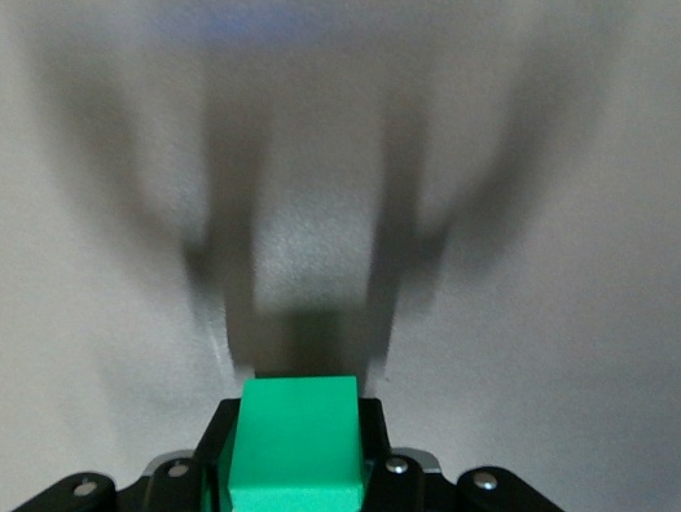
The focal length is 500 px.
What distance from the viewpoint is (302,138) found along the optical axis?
0.125 metres

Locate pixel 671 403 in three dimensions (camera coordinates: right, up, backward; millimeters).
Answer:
(126, -56, -192)

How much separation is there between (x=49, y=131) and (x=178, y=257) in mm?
46

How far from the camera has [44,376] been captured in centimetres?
16.6

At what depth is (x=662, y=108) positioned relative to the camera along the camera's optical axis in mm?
127

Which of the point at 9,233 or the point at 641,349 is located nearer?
the point at 9,233

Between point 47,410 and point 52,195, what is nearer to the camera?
point 52,195

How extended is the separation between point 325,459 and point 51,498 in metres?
0.062

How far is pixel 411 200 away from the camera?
0.137 meters

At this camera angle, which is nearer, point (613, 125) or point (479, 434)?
point (613, 125)

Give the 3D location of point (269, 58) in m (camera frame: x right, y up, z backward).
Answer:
(-0.016, 0.046, -0.114)

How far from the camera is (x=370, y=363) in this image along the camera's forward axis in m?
0.170

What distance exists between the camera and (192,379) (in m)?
0.170

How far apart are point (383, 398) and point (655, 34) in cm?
13.5

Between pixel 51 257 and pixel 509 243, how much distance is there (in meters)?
0.132

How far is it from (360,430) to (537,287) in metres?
0.070

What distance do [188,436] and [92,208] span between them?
96 mm

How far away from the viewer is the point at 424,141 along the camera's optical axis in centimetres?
12.8

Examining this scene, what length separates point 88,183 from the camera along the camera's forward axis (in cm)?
12.8

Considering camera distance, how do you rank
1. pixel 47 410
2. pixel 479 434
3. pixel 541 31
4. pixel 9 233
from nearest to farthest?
pixel 541 31 → pixel 9 233 → pixel 47 410 → pixel 479 434

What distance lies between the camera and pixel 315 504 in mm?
126

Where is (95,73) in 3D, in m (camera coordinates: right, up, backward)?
(-0.057, 0.042, -0.114)

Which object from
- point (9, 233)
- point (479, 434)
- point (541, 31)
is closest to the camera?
point (541, 31)
